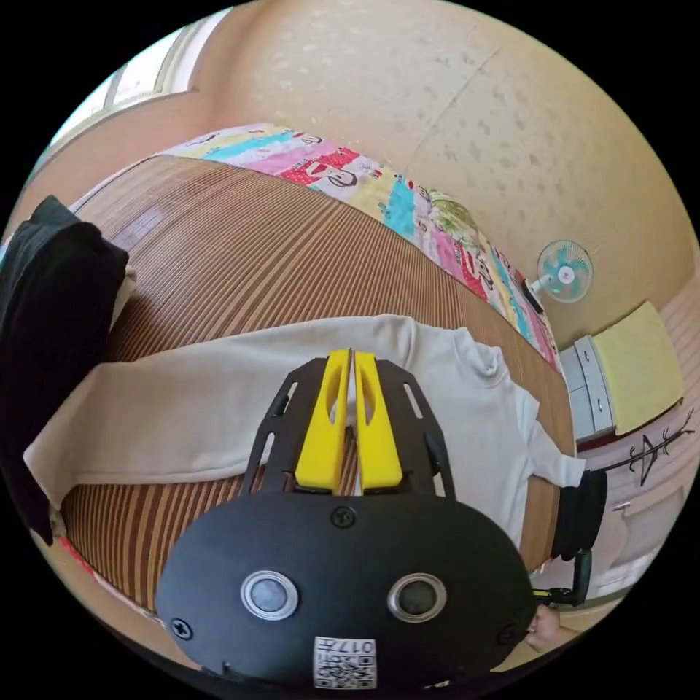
[INFO] camera range to the surface at 477,427 (cm): 28.7
[INFO] estimated depth of the surface at 387,313 (cm): 31.3
[INFO] the surface at 506,246 z distance from camera (cm): 91.7
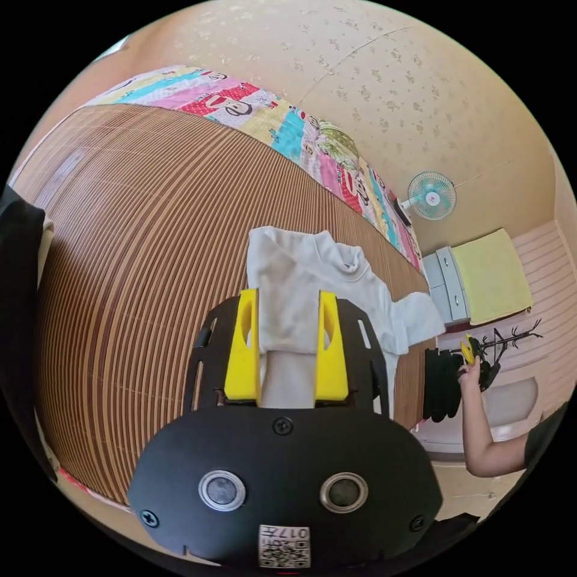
[INFO] camera range to the surface at 296,195 (cm): 35.4
[INFO] estimated depth of the surface at 434,367 (cm): 52.8
[INFO] the surface at 404,288 z distance from camera (cm): 58.4
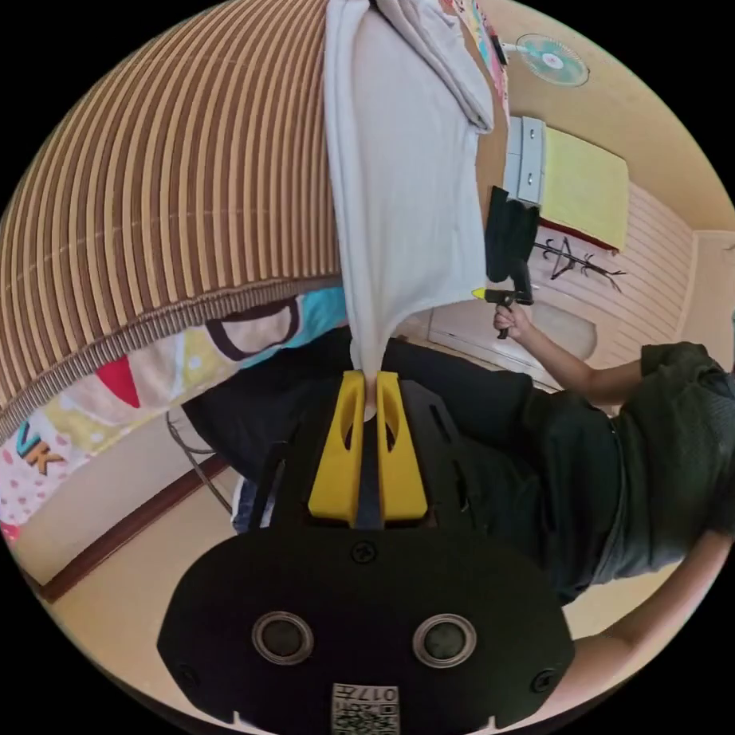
[INFO] camera range to the surface at 299,551 (cm): 4.3
[INFO] estimated depth of the surface at 377,535 (cm): 4.8
[INFO] the surface at 303,552 z distance from camera (cm): 4.3
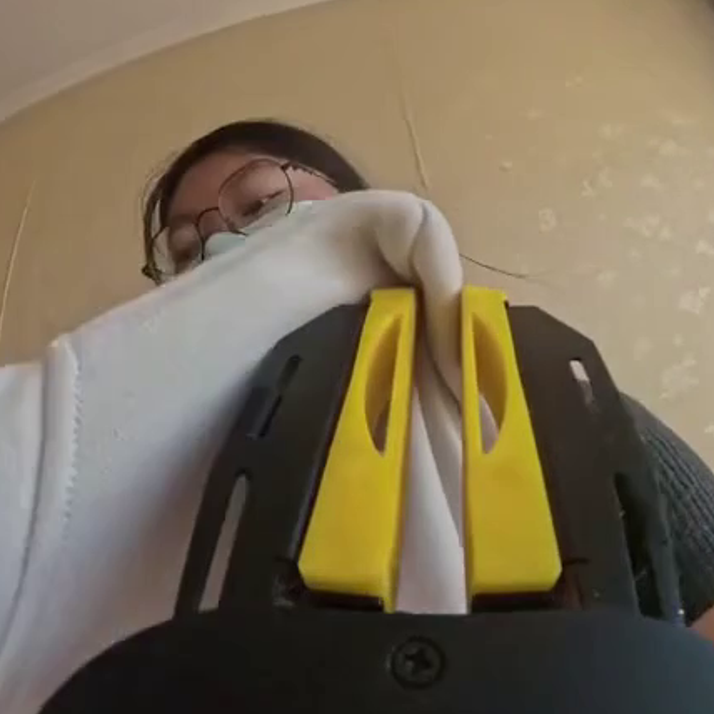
[INFO] camera range to the surface at 499,664 (cm): 4.9
[INFO] estimated depth of the surface at 551,651 (cm): 4.9
[INFO] the surface at 531,663 z distance from camera (cm): 4.8
